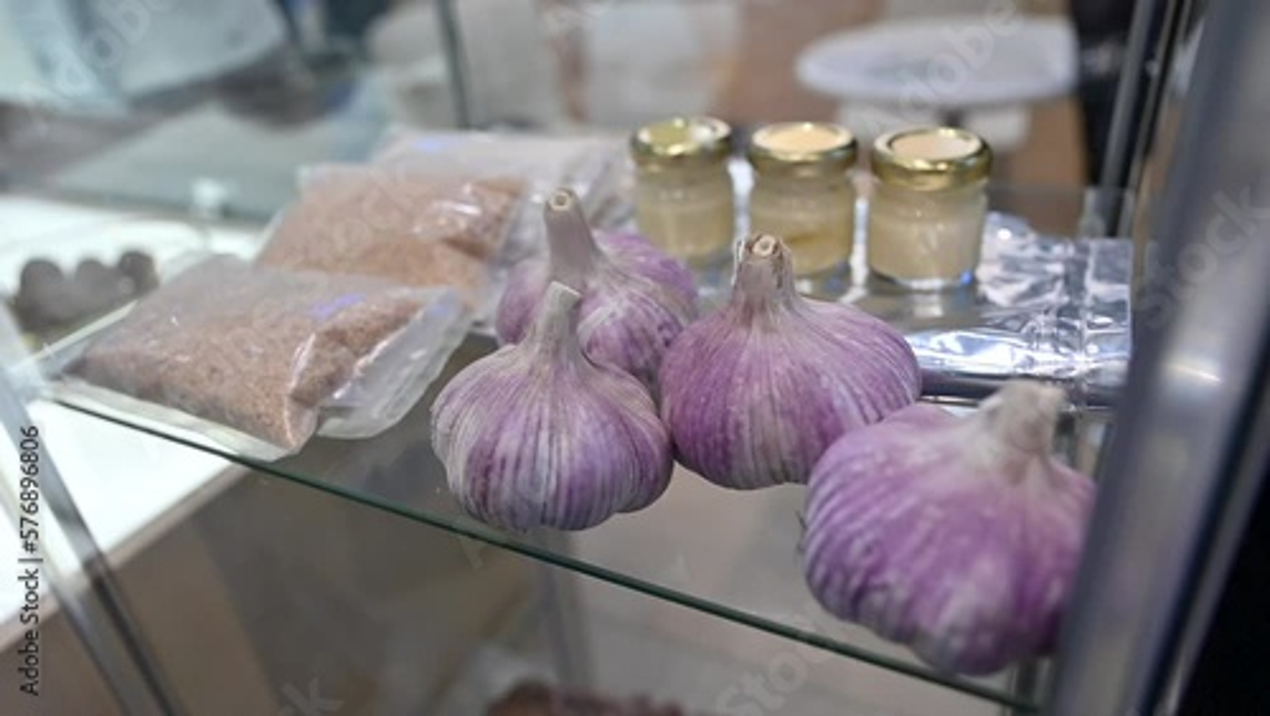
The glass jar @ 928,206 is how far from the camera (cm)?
around 48.8 cm
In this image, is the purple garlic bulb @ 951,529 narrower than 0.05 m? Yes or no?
no
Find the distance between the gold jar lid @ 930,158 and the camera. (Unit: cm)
around 48.4 cm
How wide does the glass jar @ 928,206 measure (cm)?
around 4.0 cm
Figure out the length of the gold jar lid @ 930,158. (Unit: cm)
around 4.0 cm
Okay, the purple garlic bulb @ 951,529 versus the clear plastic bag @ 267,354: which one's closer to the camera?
the purple garlic bulb
